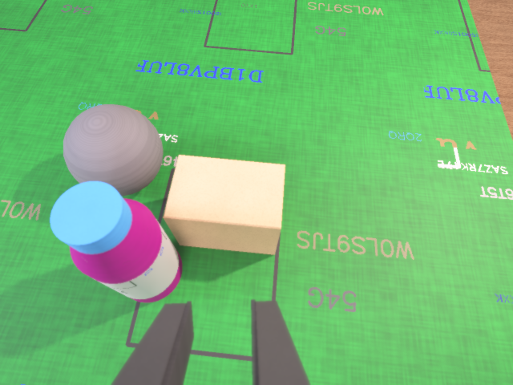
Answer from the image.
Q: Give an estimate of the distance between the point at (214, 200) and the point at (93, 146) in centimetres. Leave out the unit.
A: 8.5
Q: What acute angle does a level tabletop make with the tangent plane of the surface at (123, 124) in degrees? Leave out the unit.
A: 26
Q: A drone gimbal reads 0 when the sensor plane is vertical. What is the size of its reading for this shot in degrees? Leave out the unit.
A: 63
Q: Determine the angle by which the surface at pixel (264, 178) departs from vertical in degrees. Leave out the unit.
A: 90
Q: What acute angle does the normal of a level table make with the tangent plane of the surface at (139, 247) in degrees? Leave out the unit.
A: 24
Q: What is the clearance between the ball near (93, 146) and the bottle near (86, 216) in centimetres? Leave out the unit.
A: 2.9
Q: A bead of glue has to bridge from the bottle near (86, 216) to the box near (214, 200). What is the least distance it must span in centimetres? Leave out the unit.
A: 0.4
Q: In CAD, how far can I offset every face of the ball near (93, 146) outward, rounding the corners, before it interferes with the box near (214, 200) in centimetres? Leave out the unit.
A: 2.1
